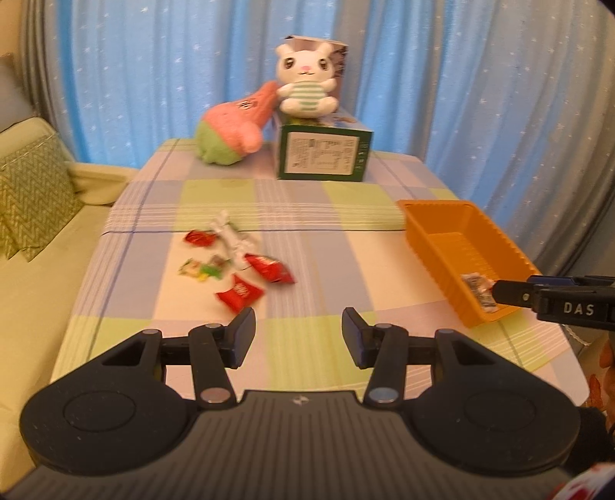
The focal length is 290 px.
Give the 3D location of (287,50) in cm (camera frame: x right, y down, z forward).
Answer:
(-2.8, -42.8, 53.7)

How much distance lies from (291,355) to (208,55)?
0.893 meters

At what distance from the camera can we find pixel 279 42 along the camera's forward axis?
2.413 feet

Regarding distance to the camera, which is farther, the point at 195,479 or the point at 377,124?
the point at 377,124

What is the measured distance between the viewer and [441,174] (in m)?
0.982

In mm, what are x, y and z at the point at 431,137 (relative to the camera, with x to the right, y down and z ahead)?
(451, -365, 871)

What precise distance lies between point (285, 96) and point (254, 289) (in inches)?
16.19

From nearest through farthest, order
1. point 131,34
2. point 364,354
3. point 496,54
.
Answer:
point 364,354 → point 496,54 → point 131,34

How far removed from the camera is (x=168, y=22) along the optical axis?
682 millimetres

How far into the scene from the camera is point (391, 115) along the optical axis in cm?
88.0

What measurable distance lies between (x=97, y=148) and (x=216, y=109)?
0.874 m

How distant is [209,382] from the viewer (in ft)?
0.212

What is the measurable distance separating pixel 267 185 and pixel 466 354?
1.803 ft

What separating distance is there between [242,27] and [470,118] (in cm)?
82.5

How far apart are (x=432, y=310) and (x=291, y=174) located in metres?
0.398

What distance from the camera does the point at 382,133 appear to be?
927 mm

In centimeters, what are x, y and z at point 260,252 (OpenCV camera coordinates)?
(-6.1, 1.4, 44.0)

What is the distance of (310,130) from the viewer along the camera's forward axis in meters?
0.559

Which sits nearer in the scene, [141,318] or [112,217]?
[141,318]

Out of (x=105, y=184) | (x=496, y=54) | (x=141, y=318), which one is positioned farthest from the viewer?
(x=105, y=184)

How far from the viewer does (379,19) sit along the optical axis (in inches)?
25.13

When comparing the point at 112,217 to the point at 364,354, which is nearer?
the point at 364,354

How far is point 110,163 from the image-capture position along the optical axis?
1.097 metres
